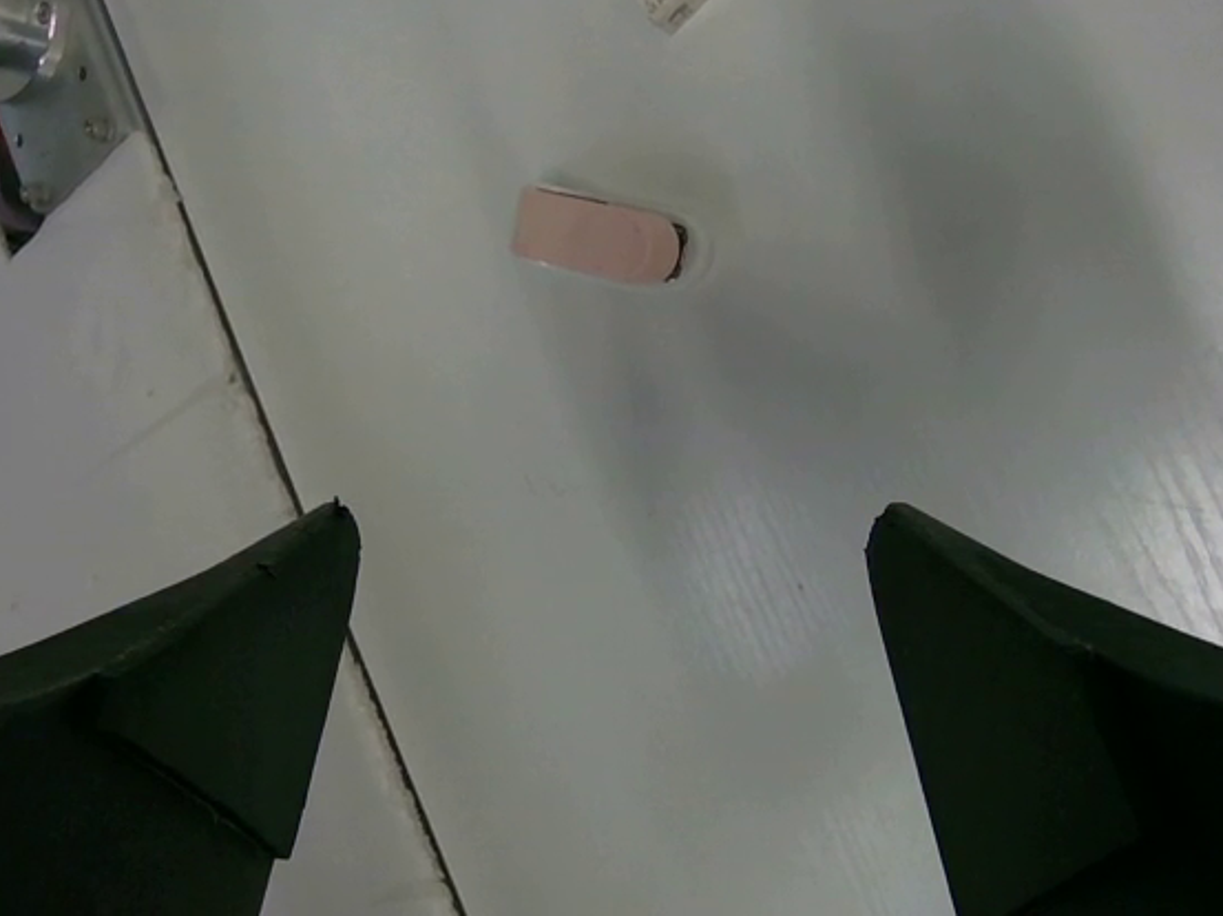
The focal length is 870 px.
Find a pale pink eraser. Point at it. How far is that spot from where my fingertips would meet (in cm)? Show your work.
Where the fingertips would meet: at (612, 522), depth ≈ 14.9 cm
Pale pink eraser: at (615, 242), depth ≈ 26.4 cm
Ahead = object depth - fingertip depth = 26.4 - 14.9 = 11.5 cm
Right of the fingertips ≈ -0.1 cm
Down from the fingertips ≈ -6.8 cm
Total distance = √(ahead² + right² + down²) = √(11.5² + (-0.1)² + (-6.8)²) = 13.4 cm
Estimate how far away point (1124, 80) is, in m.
0.23
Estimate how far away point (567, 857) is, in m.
0.34
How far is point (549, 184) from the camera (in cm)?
31.3
